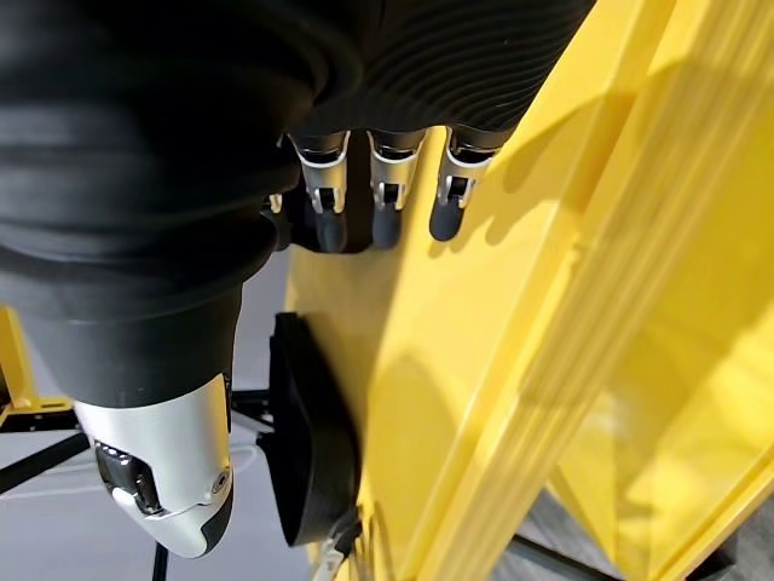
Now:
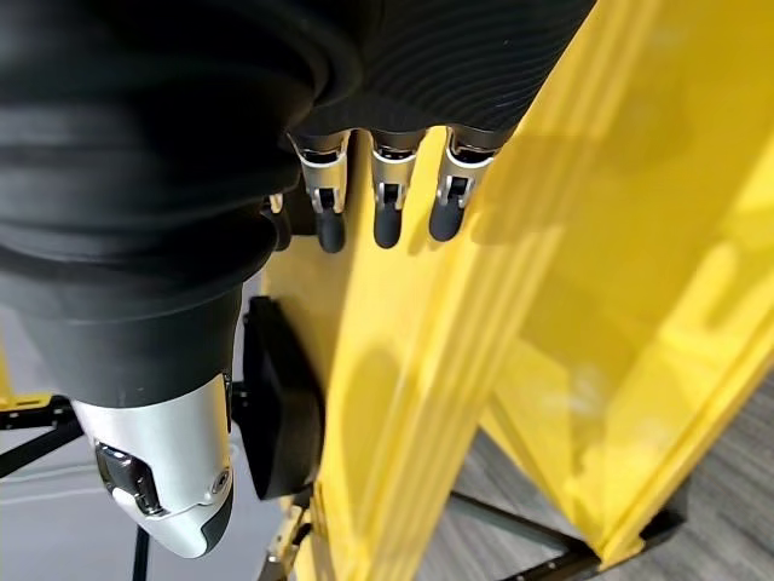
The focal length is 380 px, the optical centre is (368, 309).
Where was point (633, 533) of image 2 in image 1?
[681, 577]
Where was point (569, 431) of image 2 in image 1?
[612, 463]
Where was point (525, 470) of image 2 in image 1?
[561, 500]
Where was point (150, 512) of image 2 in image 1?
on the gripper
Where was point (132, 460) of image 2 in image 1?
on the gripper
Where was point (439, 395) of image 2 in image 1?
[506, 455]
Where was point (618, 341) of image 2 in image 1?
[674, 371]
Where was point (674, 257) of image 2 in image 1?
[742, 282]
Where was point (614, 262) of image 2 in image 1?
[672, 284]
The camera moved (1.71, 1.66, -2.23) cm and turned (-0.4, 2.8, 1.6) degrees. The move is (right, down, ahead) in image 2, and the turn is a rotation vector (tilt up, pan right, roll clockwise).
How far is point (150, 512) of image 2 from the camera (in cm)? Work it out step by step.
Same point in image 1: it moves with the camera, so can't triangulate
Depth ≈ 8.6 cm
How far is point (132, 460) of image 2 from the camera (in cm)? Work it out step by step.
Same point in image 1: it moves with the camera, so can't triangulate
Depth ≈ 7.6 cm
